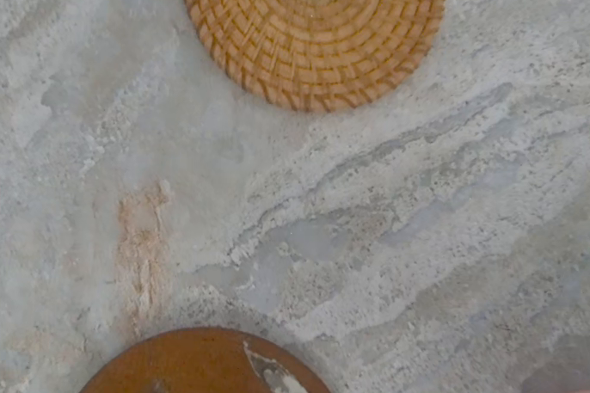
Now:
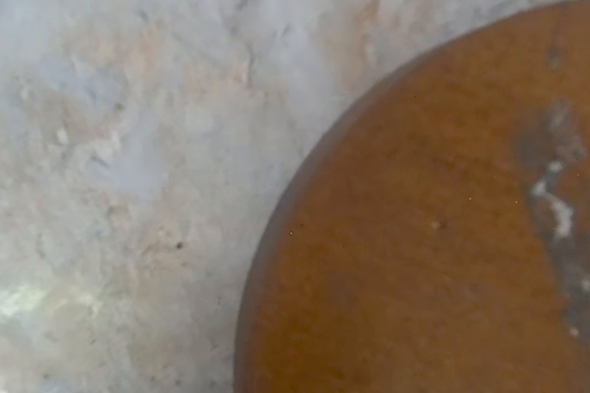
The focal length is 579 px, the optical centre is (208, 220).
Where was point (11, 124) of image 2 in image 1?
out of view
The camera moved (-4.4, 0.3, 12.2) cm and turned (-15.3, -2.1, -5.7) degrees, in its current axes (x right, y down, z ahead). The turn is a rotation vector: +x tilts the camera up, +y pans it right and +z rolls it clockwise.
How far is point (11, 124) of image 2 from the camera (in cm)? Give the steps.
Match in image 1: out of view, so can't triangulate
Depth ≈ 8.8 cm
